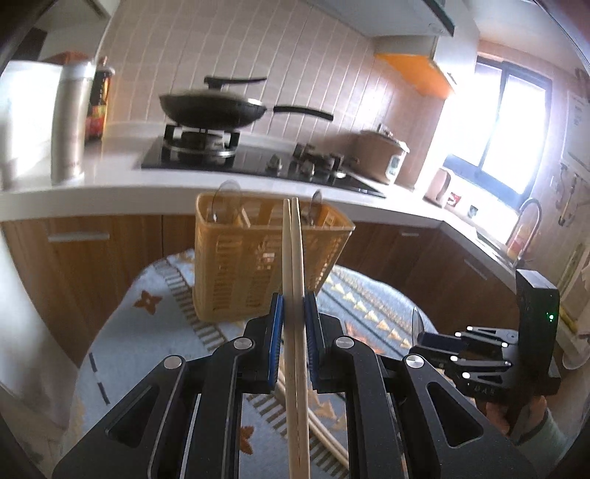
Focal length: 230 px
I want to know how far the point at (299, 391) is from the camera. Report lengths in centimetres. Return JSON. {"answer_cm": 9.1}
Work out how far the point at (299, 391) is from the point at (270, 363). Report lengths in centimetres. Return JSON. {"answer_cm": 3.5}
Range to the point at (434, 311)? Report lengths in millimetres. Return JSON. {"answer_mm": 914}
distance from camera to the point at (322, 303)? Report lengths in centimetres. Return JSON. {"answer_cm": 36.0}
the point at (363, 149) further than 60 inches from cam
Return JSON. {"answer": false}
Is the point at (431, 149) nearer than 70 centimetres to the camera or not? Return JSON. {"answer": false}
